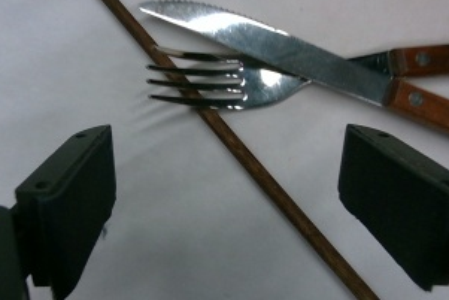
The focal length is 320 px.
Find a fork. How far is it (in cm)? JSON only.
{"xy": [243, 85], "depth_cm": 13.6}
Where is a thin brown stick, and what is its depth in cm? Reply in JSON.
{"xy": [305, 226], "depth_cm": 13.4}
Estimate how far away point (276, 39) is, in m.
0.13
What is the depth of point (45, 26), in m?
0.13
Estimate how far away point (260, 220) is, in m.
0.13
